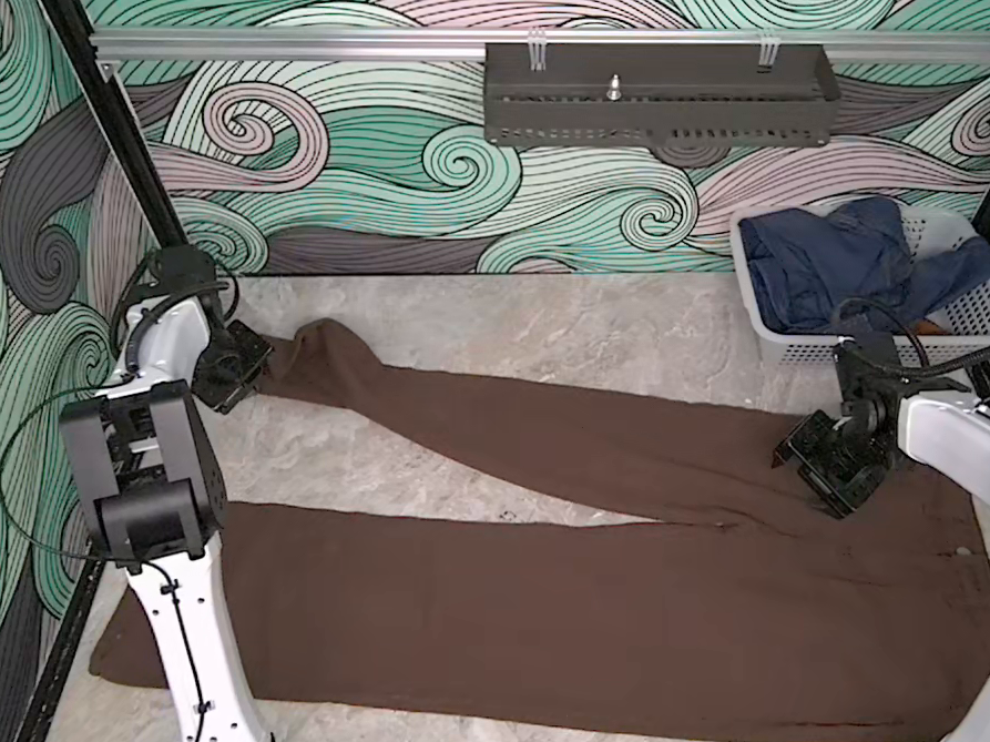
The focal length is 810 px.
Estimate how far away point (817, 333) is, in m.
1.08
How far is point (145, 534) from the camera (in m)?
0.62
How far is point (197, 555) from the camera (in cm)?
62.9
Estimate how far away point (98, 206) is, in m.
1.05
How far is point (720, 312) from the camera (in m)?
1.21
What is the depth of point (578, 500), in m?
0.99
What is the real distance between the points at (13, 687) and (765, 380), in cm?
96.9
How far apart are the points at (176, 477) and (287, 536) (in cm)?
37.1
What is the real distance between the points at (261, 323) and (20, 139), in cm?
40.0
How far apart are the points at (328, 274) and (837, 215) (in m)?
0.78
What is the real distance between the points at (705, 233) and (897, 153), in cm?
28.8
